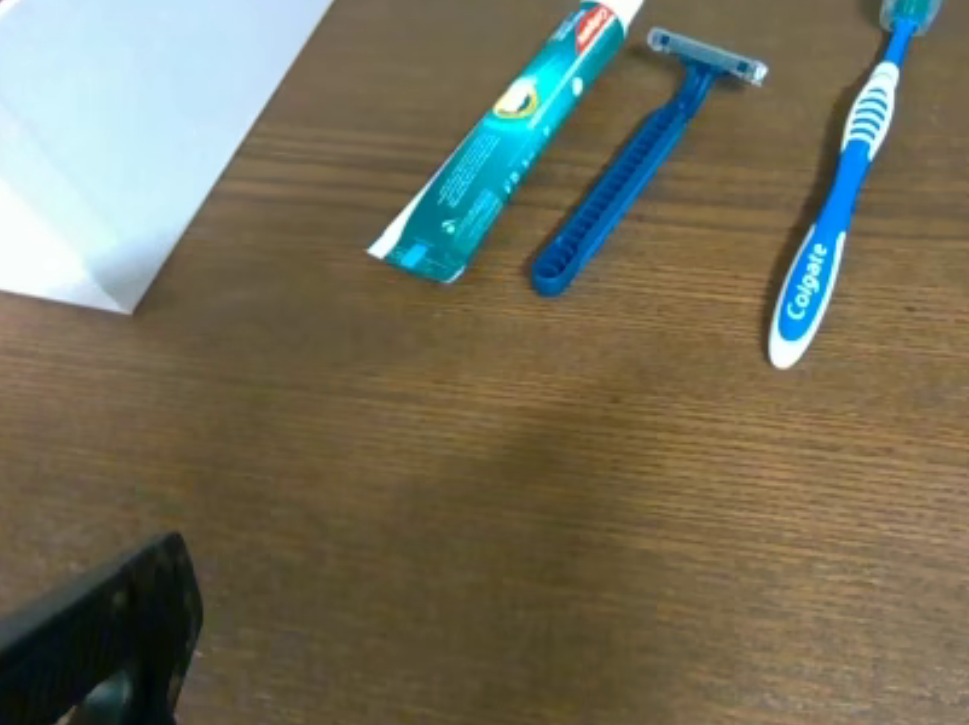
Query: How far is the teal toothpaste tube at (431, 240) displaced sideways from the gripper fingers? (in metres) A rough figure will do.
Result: Measured sideways from the fingers, the position of the teal toothpaste tube at (431, 240) is 0.05 metres left.
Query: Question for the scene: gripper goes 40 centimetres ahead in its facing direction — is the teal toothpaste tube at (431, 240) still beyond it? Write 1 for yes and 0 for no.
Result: 0
